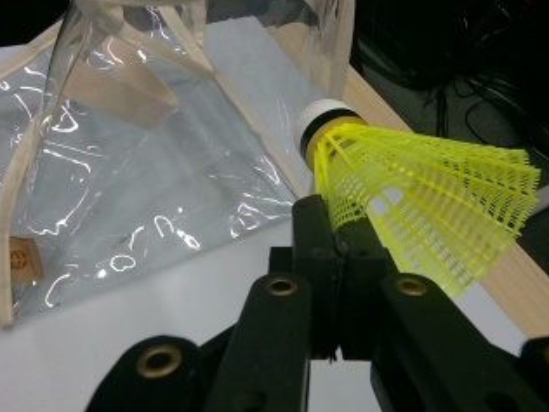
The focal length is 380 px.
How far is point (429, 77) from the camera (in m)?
1.528
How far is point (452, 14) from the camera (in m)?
1.371
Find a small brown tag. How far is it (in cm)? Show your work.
Location: (26, 265)
Edges: (26, 239), (26, 282)
Apparent size = 282 - 239 = 43 px
Physical size ≈ 3.0 cm
Depth = focal length · physical size / apparent size = 380 · 3.0 / 43 = 26.5 cm
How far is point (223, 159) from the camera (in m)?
0.361
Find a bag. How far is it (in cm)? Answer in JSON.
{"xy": [131, 164], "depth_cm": 33.6}
